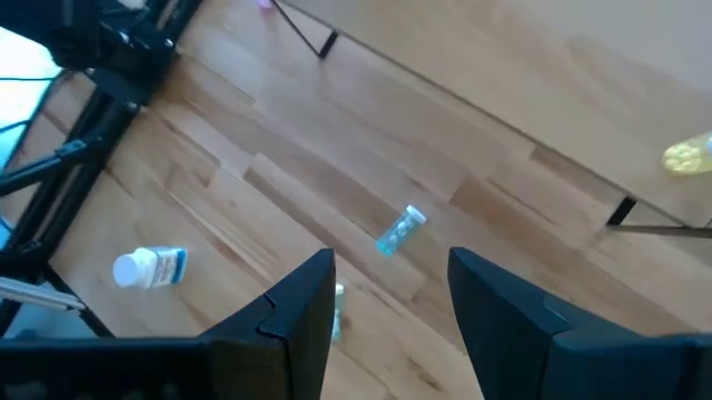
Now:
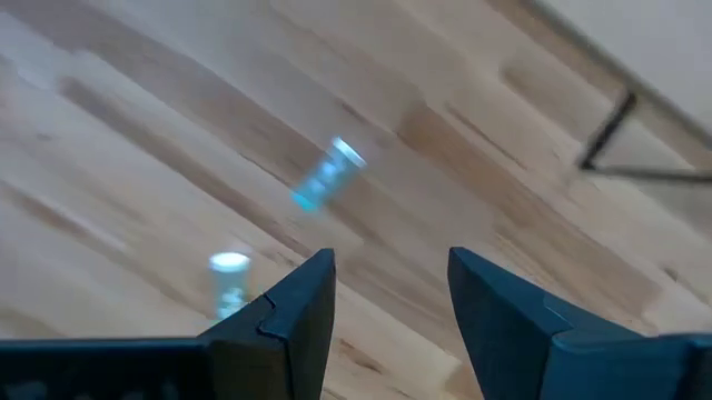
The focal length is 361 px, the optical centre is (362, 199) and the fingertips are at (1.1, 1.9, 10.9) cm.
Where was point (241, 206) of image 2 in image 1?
[342, 251]
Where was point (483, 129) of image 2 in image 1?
[518, 195]
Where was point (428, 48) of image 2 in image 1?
[474, 139]
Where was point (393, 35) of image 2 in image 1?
[449, 132]
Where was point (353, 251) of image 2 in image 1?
[417, 286]
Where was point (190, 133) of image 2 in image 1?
[313, 202]
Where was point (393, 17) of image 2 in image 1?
[449, 121]
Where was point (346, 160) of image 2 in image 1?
[412, 218]
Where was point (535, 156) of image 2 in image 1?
[565, 215]
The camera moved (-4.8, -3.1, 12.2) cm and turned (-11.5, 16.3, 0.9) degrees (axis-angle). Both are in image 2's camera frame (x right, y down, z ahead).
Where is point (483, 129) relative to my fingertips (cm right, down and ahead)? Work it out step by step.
Same point in image 1: (518, 195)
Lens distortion: small
With the camera's turn undone = (518, 195) rotated by (11.5, -16.3, -0.9) degrees = (408, 122)
Disparity in x = 408 - 483 = -75 px
Pixels from centre = 408 - 362 = 46 px
Depth = (focal length × move right - pixels from centre × move ahead) / disparity = (361 × (-4.8) - 46 × 12.2) / (-75) = (-1732.8 - 561.2) / (-75) = -2294 / (-75) = 30.6 cm
Right of the camera = (x - centre x) × depth / focal length = (483 - 362) × 30.6 / 361 = 10.3 cm
Down from the camera = (y - centre y) × depth / focal length = (129 - 199) × 30.6 / 361 = -5.9 cm
Offset = (right, down, depth) - fingertips = (10.3, -5.9, 30.6) - (1.1, 1.9, 10.9) = (9.2, -7.8, 19.7) cm
Is that point where the fingertips would close? no
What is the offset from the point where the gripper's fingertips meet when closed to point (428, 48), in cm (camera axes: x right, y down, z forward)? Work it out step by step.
Same point in image 1: (474, 139)
Lens distortion: small
With the camera's turn undone = (474, 139) rotated by (11.5, -16.3, -0.9) degrees = (369, 64)
Disparity in x = 369 - 428 = -59 px
Pixels from centre = 369 - 362 = 7 px
Depth = (focal length × move right - pixels from centre × move ahead) / disparity = (361 × (-4.8) - 7 × 12.2) / (-59) = (-1732.8 - 85.4) / (-59) = -1818.2 / (-59) = 30.8 cm
Right of the camera ≈ 5.7 cm
Down from the camera ≈ -13.1 cm
Offset = (right, down, depth) - fingertips = (5.7, -13.1, 30.8) - (1.1, 1.9, 10.9) = (4.6, -15.0, 19.9) cm
Is that point where the fingertips would close? no
